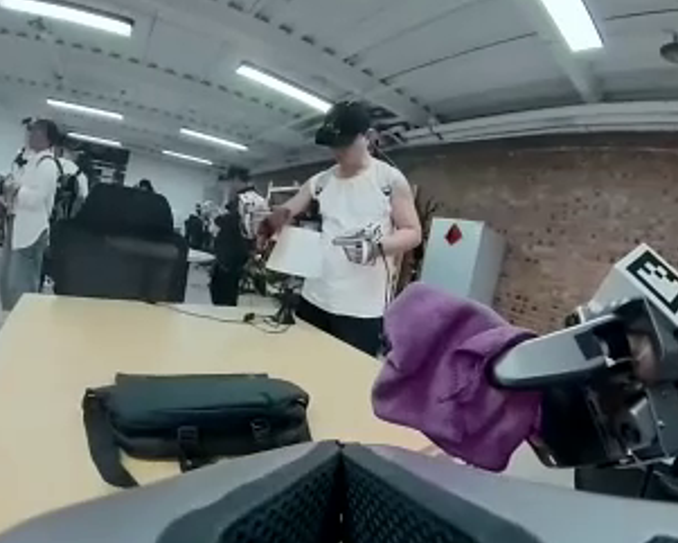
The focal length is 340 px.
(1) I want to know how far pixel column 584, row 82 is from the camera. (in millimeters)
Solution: 2157
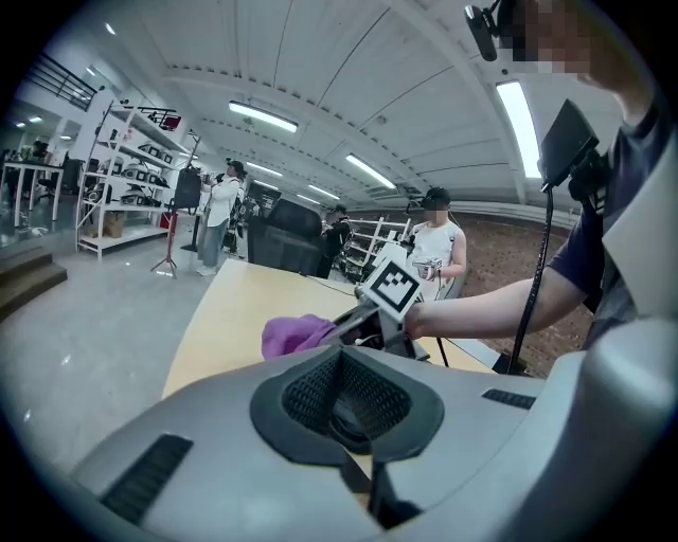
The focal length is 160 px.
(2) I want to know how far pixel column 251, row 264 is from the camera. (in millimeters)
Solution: 800
